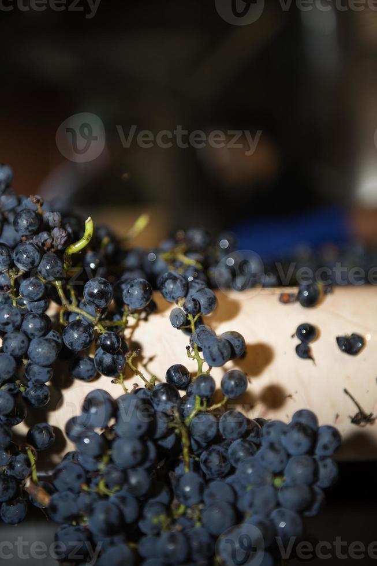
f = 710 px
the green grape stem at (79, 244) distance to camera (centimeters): 30
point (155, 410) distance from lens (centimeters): 28
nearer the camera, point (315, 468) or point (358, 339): point (315, 468)
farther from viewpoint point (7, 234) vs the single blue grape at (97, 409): point (7, 234)
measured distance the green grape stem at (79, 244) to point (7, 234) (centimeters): 4
